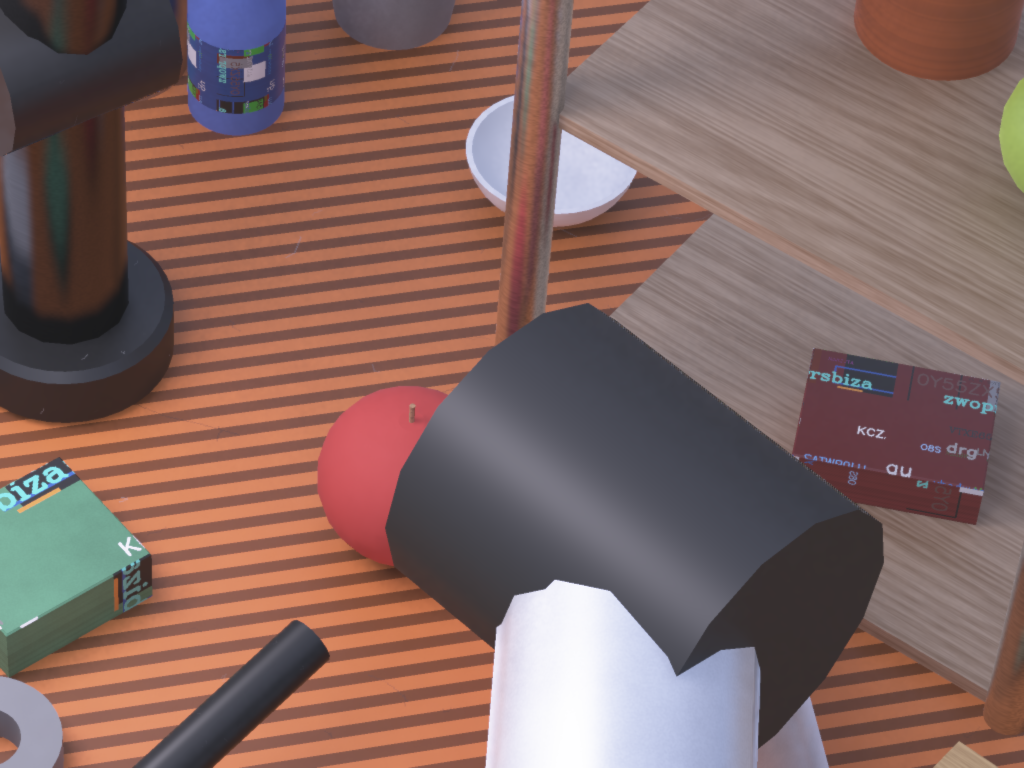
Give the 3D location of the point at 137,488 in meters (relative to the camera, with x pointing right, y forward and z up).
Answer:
(-0.172, 1.835, -0.048)

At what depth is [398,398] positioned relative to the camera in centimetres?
178.3

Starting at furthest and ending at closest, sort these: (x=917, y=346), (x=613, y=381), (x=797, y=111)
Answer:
(x=917, y=346) > (x=797, y=111) > (x=613, y=381)

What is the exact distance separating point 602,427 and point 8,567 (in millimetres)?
641

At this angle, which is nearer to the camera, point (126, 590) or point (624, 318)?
point (126, 590)

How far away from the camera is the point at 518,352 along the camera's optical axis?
46.91 inches

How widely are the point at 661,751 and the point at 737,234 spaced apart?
846 millimetres

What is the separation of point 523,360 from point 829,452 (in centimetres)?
65.6

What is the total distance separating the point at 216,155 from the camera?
1981 millimetres

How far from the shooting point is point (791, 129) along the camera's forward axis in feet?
5.633

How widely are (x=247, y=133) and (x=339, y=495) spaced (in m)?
0.285

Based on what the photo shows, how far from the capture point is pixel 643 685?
1.140 meters

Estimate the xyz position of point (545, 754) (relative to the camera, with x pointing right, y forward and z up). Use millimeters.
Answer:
(9, 1134, -105)

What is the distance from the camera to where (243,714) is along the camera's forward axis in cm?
161.1

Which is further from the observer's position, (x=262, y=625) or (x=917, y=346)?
(x=917, y=346)

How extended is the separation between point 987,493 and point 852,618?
64.4cm

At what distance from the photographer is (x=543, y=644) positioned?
1.156 metres

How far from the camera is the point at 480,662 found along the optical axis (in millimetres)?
1780

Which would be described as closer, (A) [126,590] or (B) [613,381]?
(B) [613,381]

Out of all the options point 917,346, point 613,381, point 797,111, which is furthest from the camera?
point 917,346

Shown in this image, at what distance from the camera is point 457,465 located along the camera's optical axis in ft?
3.884

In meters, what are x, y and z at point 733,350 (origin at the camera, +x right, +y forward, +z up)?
(0.105, 1.902, 0.016)

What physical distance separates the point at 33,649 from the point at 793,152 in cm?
39.7
